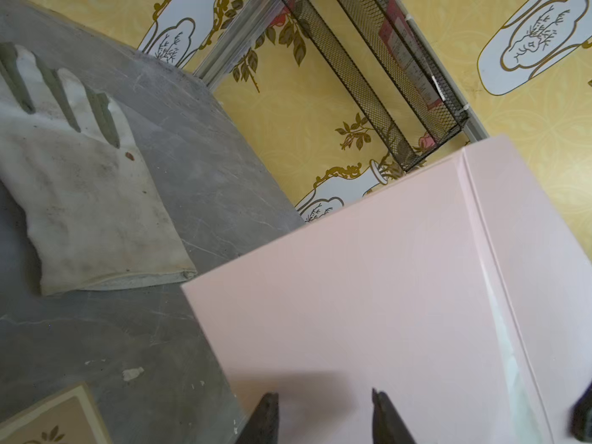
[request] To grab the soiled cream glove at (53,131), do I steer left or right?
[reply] left
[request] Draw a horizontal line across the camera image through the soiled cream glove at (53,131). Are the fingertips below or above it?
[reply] below
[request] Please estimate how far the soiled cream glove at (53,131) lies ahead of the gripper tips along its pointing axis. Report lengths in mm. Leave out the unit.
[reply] 212
